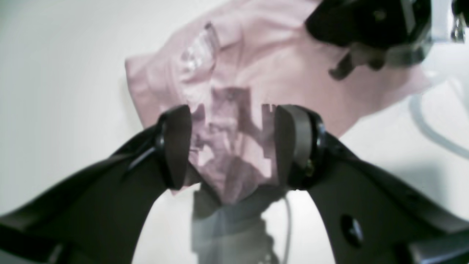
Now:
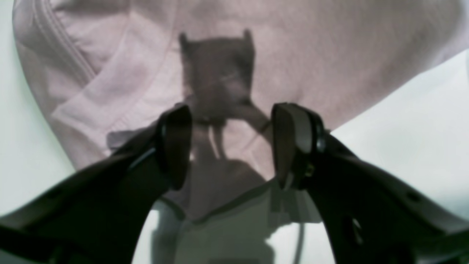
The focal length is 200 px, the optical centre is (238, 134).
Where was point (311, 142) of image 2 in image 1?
on the gripper
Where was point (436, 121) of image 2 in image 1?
[376, 131]
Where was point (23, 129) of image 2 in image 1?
hidden
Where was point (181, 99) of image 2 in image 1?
[233, 124]
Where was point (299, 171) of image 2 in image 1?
on the gripper
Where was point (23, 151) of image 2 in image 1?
hidden
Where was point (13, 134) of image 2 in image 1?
hidden
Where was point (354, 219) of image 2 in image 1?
on the gripper
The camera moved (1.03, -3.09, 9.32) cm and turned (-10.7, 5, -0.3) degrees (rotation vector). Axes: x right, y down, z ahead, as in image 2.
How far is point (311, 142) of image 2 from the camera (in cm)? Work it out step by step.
Same point in image 1: it moves with the camera, so can't triangulate
Depth: about 7.9 cm
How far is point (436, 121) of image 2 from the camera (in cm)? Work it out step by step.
Same point in image 1: (376, 131)
Lens distortion: small
Corrected for the turn = (376, 131) rotated by (10.7, -5, 0.3) degrees = (354, 95)
Parallax in x = 354 - 436 = -82 px
Pixels from centre = 354 - 238 = 116 px
Depth = (focal length * move right - pixels from centre * move ahead) / parallax = (200 * 1.03 - 116 * 9.32) / (-82) = (206 - 1081.12) / (-82) = -875.12 / (-82) = 10.7 cm
